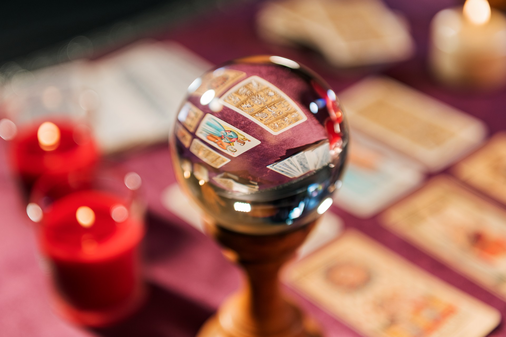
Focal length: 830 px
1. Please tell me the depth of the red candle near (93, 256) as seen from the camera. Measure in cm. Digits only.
41
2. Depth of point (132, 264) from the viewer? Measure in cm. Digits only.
42
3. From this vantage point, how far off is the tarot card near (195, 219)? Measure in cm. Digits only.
48
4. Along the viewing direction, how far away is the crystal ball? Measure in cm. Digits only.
33
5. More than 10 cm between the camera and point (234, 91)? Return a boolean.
True
